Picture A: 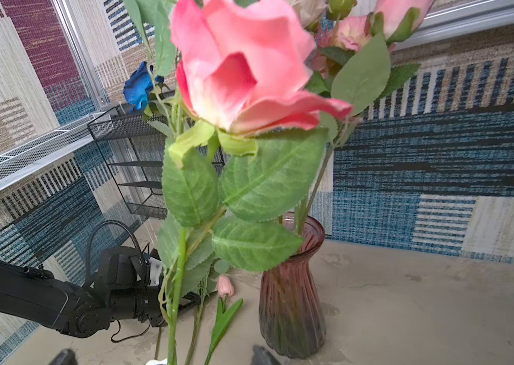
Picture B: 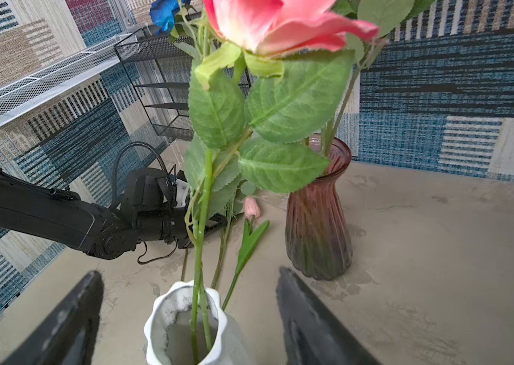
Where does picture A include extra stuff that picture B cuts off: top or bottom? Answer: top
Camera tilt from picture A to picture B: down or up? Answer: down
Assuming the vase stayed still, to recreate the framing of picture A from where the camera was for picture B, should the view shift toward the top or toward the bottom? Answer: toward the top
